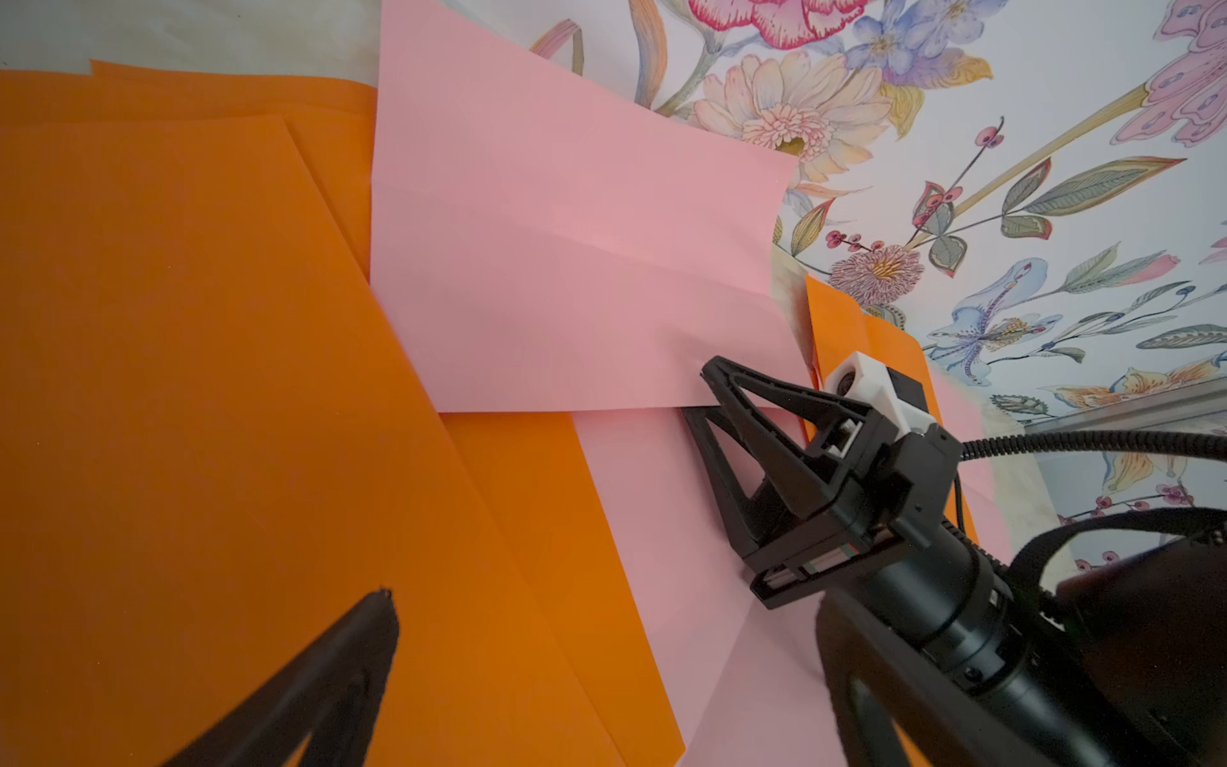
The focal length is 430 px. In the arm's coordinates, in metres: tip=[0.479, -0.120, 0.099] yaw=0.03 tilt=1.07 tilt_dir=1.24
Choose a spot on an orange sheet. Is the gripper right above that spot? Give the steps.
Orange sheet: at (236, 480)
Where the gripper would land: (487, 619)
Gap right in the image ≈ -0.084 m
Gap up in the image ≈ 0.035 m
Image right, in the arm's axes = (cos(yaw), sin(yaw)) = (cos(0.03), sin(0.03)) = (1.000, 0.030)
Image up, in the arm's axes = (-sin(yaw), cos(yaw)) = (-0.030, 1.000)
Move = gap right × image right + gap up × image up = -0.084 × (1.000, 0.030) + 0.035 × (-0.030, 1.000) = (-0.085, 0.032) m
Goal = tip + move = (0.479, -0.120) + (-0.085, 0.032) = (0.394, -0.088) m
Distance to move = √((-0.085)² + 0.032²) = 0.091 m
Lined up (within 0.02 m)? 0.091 ≥ 0.02, so no
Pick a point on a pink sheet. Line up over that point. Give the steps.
Pink sheet: at (572, 222)
Where the gripper would land: (487, 619)
Gap right in the image ≈ 0.022 m
Gap up in the image ≈ 0.190 m
Image right, in the arm's axes = (cos(yaw), sin(yaw)) = (cos(0.03), sin(0.03)) = (1.000, 0.030)
Image up, in the arm's axes = (-sin(yaw), cos(yaw)) = (-0.030, 1.000)
Move = gap right × image right + gap up × image up = 0.022 × (1.000, 0.030) + 0.190 × (-0.030, 1.000) = (0.016, 0.191) m
Goal = tip + move = (0.479, -0.120) + (0.016, 0.191) = (0.495, 0.071) m
Distance to move = √(0.016² + 0.191²) = 0.192 m
Lined up before the move (within 0.02 m)? 0.192 ≥ 0.02, so no
